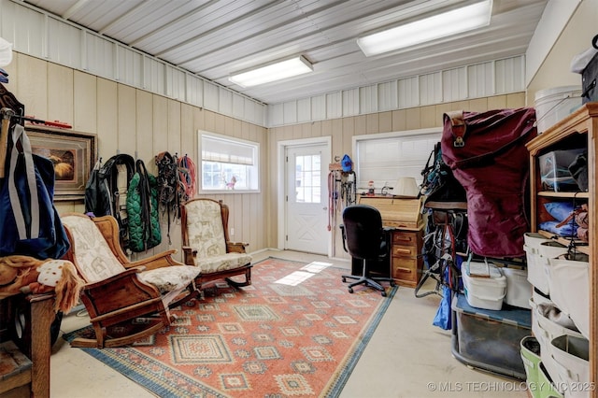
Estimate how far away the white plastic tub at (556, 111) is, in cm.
160.1
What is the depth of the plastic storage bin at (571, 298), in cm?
110.4
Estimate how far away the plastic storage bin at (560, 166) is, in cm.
142.6
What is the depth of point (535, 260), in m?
1.49
